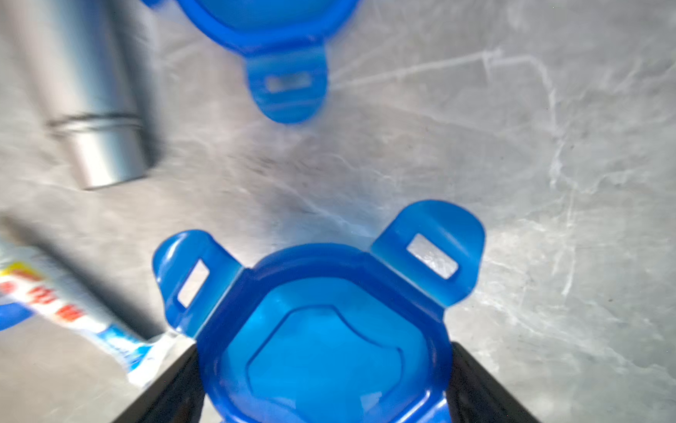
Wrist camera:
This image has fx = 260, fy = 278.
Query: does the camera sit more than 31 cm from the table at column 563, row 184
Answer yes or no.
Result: No
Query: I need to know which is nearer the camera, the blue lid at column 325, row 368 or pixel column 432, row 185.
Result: The blue lid at column 325, row 368
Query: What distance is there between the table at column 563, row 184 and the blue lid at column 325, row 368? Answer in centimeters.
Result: 14.5 cm
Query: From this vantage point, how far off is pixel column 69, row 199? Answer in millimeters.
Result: 126 mm
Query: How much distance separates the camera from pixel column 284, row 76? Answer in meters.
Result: 0.105 m
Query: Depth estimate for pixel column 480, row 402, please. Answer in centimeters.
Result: 6.8 cm
